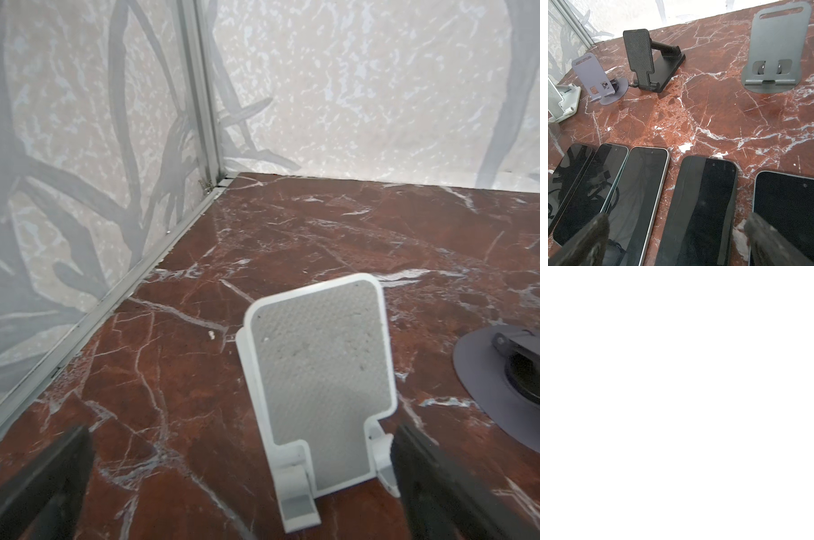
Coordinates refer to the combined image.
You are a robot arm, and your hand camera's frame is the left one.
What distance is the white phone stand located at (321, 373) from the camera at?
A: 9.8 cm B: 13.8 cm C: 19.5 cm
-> B
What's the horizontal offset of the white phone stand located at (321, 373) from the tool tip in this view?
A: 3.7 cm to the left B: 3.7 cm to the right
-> B
